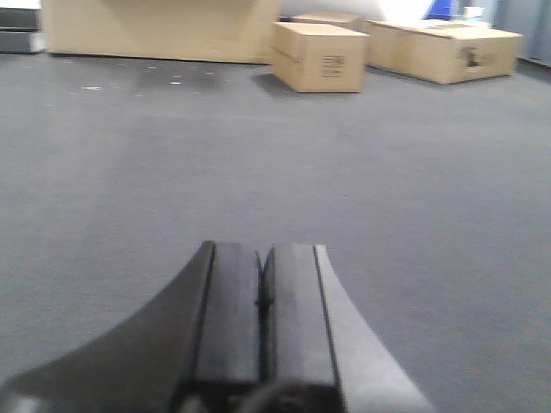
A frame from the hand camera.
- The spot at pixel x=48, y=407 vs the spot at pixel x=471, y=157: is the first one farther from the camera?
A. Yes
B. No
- B
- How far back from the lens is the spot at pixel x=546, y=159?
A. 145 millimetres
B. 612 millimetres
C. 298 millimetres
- B
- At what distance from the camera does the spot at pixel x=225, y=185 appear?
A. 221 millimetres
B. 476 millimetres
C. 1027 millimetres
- B
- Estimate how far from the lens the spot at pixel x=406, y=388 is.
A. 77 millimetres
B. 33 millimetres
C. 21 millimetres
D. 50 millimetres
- A
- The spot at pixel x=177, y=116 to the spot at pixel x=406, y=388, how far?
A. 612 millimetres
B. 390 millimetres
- A
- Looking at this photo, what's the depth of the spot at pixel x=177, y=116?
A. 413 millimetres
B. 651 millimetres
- B
